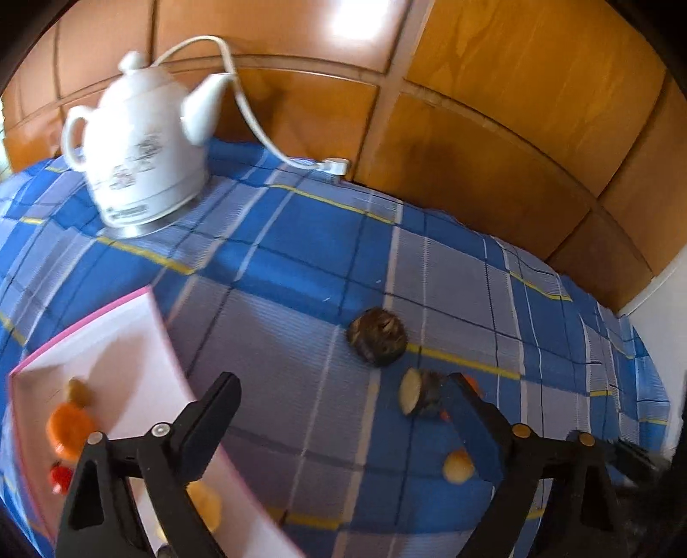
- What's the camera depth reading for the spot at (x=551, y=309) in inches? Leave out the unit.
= 12.0
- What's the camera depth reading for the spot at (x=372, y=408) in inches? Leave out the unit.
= 7.3
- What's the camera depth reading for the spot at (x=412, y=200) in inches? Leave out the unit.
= 14.6
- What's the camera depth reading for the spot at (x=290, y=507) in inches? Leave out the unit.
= 5.1
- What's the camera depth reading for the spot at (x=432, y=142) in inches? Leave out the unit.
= 11.4
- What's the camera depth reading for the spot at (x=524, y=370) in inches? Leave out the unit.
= 9.2
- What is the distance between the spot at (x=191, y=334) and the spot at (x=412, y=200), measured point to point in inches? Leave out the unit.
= 13.5
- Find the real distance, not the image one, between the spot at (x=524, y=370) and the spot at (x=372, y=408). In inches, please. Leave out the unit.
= 7.4
